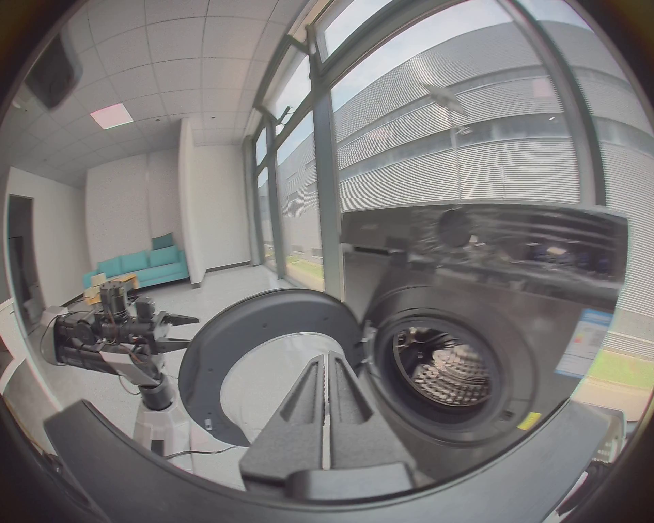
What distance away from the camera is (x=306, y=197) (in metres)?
1.814

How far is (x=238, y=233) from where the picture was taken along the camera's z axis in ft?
12.413

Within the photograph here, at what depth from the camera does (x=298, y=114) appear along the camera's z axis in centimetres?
156.2

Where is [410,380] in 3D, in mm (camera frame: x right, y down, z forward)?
(254, 360, 444)

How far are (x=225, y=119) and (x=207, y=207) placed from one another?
1840mm

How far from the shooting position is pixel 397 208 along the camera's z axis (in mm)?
325

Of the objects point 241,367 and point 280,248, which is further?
point 280,248

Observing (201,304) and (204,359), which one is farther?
(201,304)

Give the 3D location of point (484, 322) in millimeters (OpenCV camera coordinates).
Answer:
(258, 99, 220)

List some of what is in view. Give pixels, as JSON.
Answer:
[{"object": "teal sofa", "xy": [139, 265]}]

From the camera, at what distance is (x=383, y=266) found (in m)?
0.375

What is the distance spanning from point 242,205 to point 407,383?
14.050ft

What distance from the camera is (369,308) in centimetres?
44.1

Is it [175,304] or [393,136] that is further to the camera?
[175,304]

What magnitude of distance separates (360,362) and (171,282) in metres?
4.312

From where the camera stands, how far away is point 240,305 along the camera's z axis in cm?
28.5

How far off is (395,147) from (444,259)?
89.6 cm

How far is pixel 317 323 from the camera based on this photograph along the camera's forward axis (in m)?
0.353
